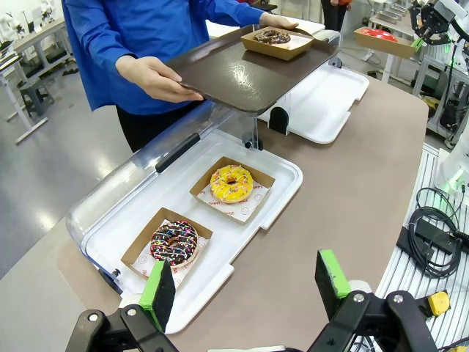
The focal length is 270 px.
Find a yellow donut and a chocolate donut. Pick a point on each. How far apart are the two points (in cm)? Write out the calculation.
Yellow donut: pixel (231, 183), depth ~ 57.8 cm
Chocolate donut: pixel (271, 36), depth ~ 58.4 cm
Gap in the image plane ~ 37.4 cm
Depth gap = 58.4 - 57.8 = 0.6 cm
Total distance = sqrt(gap in the image plane**2 + depth gap**2) = sqrt(37.4**2 + 0.6**2) = 37.4 cm
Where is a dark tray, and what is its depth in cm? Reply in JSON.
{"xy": [243, 80], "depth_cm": 49.1}
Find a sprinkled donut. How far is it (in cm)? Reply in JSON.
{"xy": [173, 245], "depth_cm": 47.3}
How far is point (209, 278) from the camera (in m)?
0.464
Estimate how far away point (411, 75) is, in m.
2.511
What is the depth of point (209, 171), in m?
0.595
